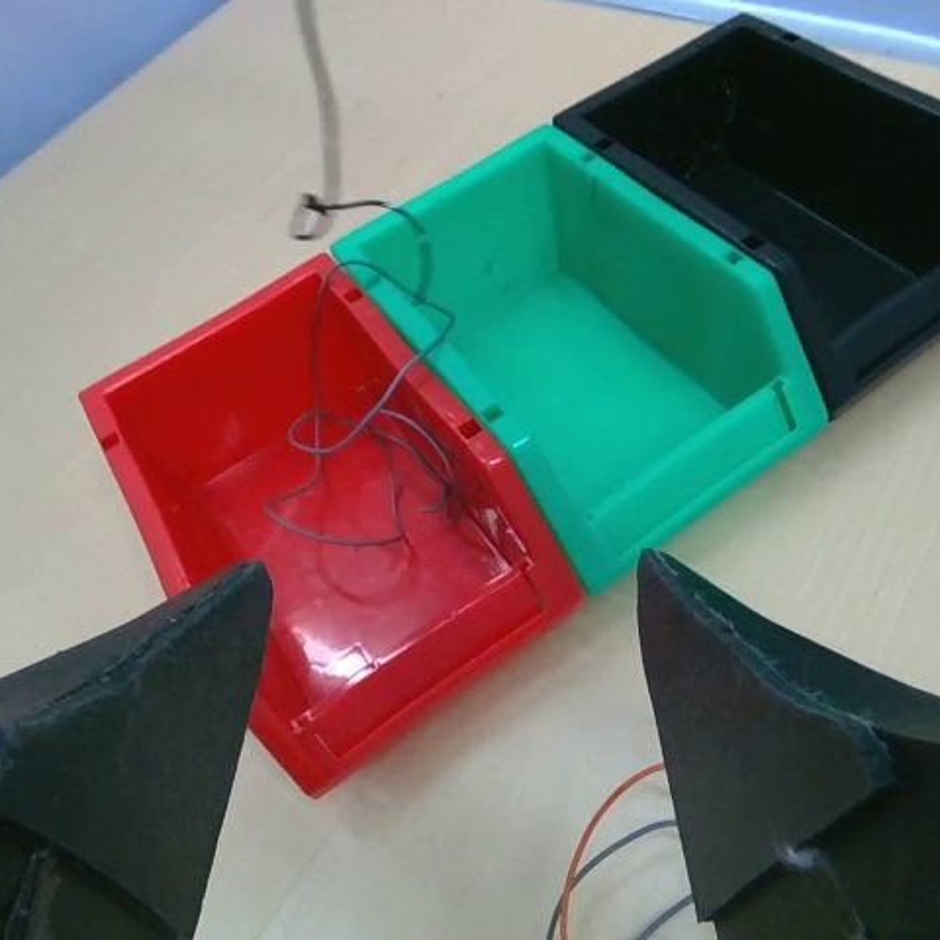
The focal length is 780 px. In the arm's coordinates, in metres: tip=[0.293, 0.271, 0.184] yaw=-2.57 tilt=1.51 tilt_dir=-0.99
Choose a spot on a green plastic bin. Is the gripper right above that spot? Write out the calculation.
Green plastic bin: at (623, 347)
Spot straight below the gripper: (545, 791)
Gap right in the picture: about 0.051 m
Gap up in the picture: about 0.197 m
Picture right, in the arm's axes = (cos(yaw), sin(yaw)) = (cos(-2.57), sin(-2.57)) = (-0.841, -0.541)
Picture up, in the arm's axes = (-sin(yaw), cos(yaw)) = (0.541, -0.841)
Move = gap right * picture right + gap up * picture up = 0.051 * (-0.841, -0.541) + 0.197 * (0.541, -0.841) = (0.064, -0.193) m
New position = tip + move = (0.293, 0.271) + (0.064, -0.193) = (0.357, 0.078) m
Length of the move = sqrt(0.064^2 + (-0.193)^2) = 0.203 m
Lined up (within 0.02 m)? 0.203 >= 0.02, so no
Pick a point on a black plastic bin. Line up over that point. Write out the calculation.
Black plastic bin: at (862, 187)
Spot straight below the gripper: (545, 791)
Gap right in the picture: about 0.171 m
Gap up in the picture: about 0.251 m
Picture right, in the arm's axes = (cos(yaw), sin(yaw)) = (cos(-2.57), sin(-2.57)) = (-0.841, -0.541)
Picture up, in the arm's axes = (-sin(yaw), cos(yaw)) = (0.541, -0.841)
Move = gap right * picture right + gap up * picture up = 0.171 * (-0.841, -0.541) + 0.251 * (0.541, -0.841) = (-0.008, -0.304) m
New position = tip + move = (0.293, 0.271) + (-0.008, -0.304) = (0.285, -0.033) m
Length of the move = sqrt((-0.008)^2 + (-0.304)^2) = 0.304 m
Lined up already (within 0.02 m)? 0.304 >= 0.02, so no
